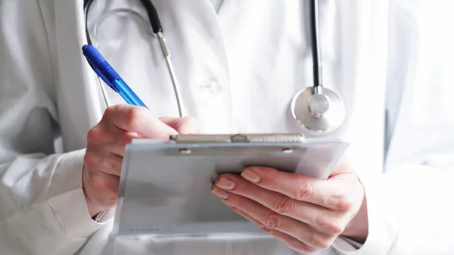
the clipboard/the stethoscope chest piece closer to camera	The clipboard
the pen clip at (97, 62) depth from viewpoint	26.9 in
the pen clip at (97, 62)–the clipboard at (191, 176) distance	5.3 in
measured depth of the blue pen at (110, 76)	26.9 in
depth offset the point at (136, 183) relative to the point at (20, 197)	-5.1 in
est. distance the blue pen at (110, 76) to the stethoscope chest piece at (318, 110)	8.4 in
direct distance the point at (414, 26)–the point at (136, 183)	13.9 in
